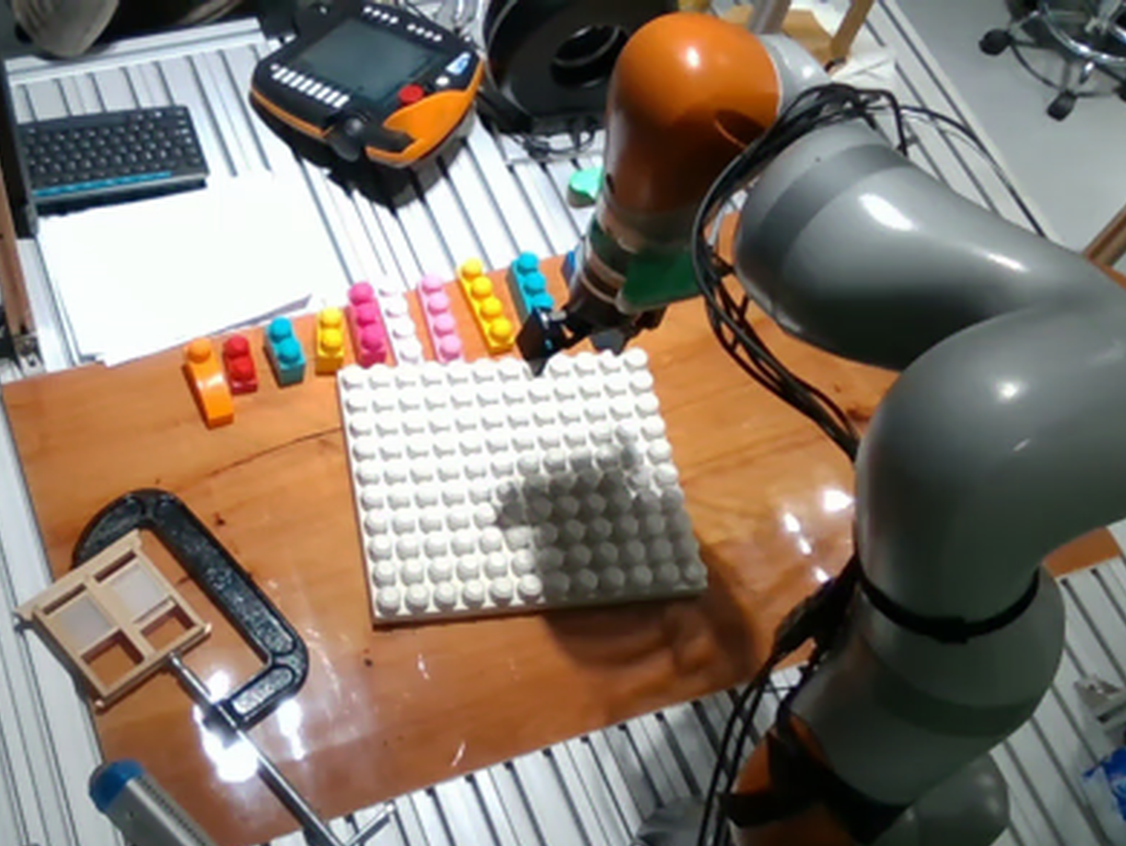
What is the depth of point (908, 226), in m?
0.81
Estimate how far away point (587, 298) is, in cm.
119.9
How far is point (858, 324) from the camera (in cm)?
83.3
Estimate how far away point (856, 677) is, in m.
0.89
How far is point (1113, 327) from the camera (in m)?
0.71
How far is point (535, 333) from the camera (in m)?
1.24
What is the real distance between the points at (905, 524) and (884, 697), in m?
0.18
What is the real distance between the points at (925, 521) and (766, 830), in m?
0.32
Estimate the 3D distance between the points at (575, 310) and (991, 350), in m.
0.54
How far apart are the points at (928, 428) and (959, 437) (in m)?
0.02
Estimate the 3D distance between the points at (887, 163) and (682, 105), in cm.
16.3
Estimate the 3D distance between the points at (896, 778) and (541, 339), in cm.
53.1
